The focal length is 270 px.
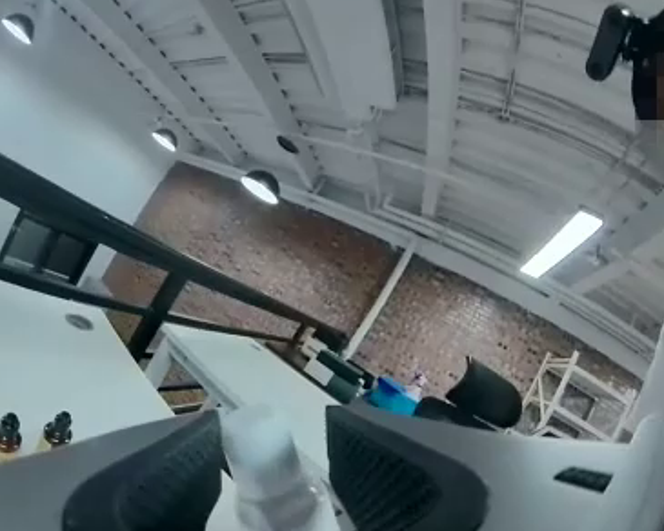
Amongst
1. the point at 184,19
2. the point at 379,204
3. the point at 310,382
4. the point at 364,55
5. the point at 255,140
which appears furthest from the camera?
the point at 255,140

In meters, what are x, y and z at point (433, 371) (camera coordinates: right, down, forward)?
(1.332, 1.337, 3.415)

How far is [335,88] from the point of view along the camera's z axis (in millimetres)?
2256

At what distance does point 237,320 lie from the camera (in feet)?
13.543

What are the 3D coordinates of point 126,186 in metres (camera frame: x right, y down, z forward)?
(-4.167, -1.701, 4.544)

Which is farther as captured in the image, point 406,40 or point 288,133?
point 288,133

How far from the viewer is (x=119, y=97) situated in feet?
11.950

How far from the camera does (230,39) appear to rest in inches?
78.15

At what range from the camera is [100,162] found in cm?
385.9

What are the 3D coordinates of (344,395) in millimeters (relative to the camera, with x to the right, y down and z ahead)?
(82, 660, 1343)

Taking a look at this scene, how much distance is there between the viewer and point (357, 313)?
12.548ft

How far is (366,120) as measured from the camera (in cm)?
232.3

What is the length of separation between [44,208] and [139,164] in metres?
5.753

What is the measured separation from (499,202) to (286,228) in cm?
301.9

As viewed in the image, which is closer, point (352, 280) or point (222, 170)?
point (352, 280)

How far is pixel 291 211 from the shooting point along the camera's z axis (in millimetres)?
4531

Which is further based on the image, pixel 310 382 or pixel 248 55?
pixel 248 55

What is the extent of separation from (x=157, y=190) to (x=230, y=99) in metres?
3.307

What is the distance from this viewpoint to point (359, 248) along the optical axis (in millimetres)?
4121

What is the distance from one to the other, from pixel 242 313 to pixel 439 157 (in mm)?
3423

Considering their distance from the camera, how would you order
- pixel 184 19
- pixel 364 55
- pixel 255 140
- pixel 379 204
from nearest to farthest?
pixel 364 55 → pixel 184 19 → pixel 379 204 → pixel 255 140

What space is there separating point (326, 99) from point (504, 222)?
2.476 metres

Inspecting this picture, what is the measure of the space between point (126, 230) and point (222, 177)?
5085mm
